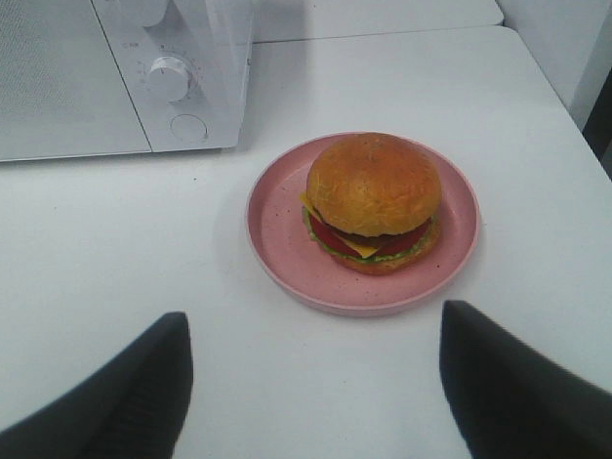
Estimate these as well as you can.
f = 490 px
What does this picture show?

A burger sits on a pink plate on a white surface, with part of a grey appliance behind it and dark gripper fingers in the foreground.

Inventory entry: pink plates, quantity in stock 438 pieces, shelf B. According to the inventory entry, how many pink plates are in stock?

There are 438 pieces in stock.

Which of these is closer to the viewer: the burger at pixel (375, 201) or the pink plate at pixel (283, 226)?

the burger

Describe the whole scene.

A pink plate holding a burger with what look like cheese, tomato and lettuce layers rests on a pale, smooth surface. At the upper left is part of a grey appliance with round controls on its front. Two dark, blurry gripper fingers reach in from the bottom corners.

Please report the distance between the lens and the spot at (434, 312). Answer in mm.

~403 millimeters

